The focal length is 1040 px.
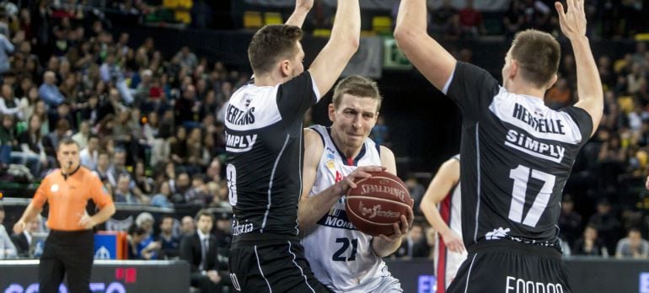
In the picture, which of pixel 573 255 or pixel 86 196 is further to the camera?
pixel 573 255

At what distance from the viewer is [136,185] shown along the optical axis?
16766 mm

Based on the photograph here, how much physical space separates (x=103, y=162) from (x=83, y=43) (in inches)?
218

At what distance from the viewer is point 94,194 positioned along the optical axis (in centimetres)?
1113

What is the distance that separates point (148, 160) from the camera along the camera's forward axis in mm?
18625

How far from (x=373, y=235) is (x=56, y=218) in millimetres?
6108

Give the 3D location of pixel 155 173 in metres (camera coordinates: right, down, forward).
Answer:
(-2.81, 0.44, 17.31)

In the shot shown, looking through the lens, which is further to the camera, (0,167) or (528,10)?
(528,10)

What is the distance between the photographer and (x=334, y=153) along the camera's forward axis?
6090 millimetres

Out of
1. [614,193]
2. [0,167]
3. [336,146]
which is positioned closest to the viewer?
[336,146]

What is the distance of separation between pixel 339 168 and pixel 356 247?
470mm

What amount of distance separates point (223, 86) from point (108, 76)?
2.78 metres

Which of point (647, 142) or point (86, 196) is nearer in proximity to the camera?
point (86, 196)

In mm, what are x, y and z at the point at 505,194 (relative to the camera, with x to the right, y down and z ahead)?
(845, 226, 4867)

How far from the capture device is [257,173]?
539 centimetres

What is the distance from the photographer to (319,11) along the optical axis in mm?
24547

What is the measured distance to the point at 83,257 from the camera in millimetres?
10719

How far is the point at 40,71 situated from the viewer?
1912 cm

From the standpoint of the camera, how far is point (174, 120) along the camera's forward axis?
20.5 m

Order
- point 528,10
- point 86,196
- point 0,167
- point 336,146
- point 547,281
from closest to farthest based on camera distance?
1. point 547,281
2. point 336,146
3. point 86,196
4. point 0,167
5. point 528,10

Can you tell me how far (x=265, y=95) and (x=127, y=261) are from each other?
7342 mm

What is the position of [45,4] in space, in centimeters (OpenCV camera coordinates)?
(-567, -289, 2122)

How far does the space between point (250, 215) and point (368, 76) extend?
18377 mm
